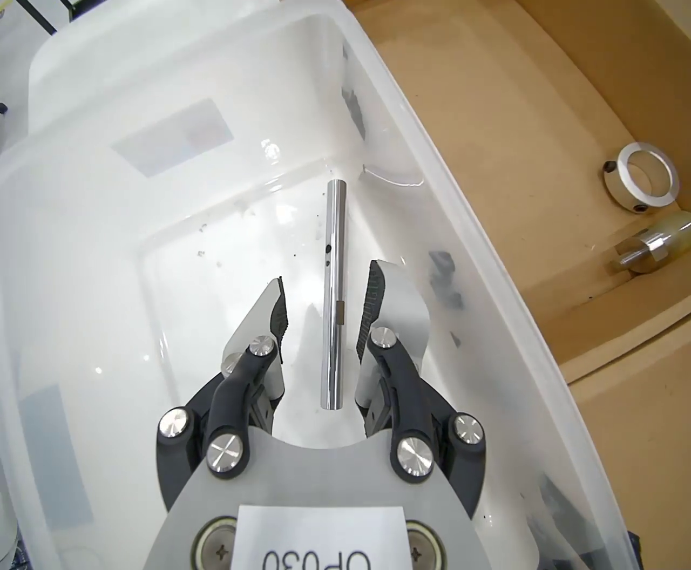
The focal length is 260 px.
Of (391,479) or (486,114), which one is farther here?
(486,114)

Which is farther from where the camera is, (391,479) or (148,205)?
(148,205)

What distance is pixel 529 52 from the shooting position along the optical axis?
7.78 inches

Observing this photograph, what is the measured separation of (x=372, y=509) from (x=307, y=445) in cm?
13.2

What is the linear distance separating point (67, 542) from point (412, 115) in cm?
36.1

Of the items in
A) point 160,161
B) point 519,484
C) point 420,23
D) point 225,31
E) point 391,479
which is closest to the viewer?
point 391,479

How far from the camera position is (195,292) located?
0.645 feet

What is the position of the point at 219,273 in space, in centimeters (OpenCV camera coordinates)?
(-8.1, -0.4, 19.7)

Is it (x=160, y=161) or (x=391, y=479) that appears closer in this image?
(x=391, y=479)

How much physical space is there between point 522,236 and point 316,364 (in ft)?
0.548

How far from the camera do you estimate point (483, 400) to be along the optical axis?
0.127m

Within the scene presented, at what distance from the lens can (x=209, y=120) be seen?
147 mm

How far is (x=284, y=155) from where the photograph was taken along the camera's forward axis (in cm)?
19.4

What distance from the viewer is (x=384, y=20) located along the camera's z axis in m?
0.217

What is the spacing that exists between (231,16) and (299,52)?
20.7 cm

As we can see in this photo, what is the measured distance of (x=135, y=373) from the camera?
0.192 meters

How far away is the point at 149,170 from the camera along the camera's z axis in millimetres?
161

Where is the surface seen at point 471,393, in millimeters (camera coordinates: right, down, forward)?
(80, 64, 142)

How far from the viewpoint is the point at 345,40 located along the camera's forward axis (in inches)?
4.34

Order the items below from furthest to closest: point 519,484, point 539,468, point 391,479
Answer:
point 519,484 → point 539,468 → point 391,479

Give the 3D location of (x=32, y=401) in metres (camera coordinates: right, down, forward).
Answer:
(-0.239, 0.099, 0.202)

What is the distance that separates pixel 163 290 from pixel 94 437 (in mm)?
119

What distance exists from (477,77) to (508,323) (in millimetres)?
222
